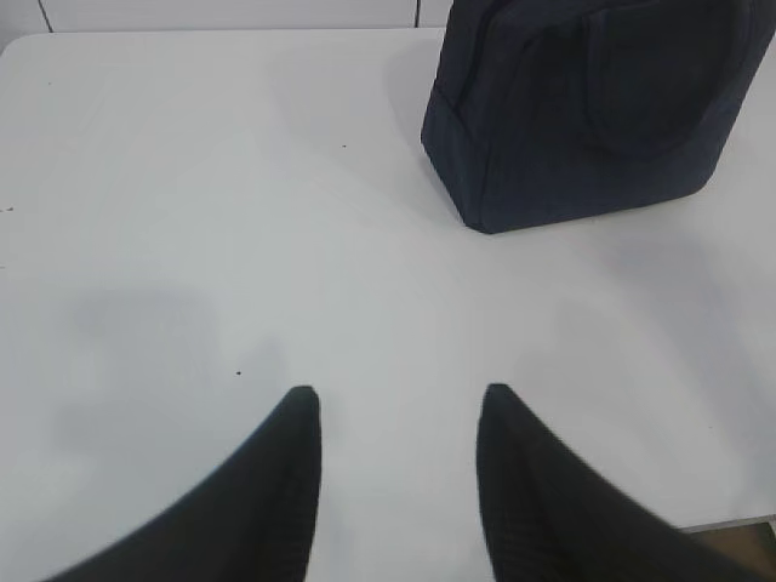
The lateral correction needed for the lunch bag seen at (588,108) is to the right.
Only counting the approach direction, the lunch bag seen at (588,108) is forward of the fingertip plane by 0.274 m.
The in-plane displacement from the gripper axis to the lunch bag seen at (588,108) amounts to 0.118 m right and 0.034 m up.
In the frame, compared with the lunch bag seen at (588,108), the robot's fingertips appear lower.
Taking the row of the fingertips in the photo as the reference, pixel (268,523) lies below it.
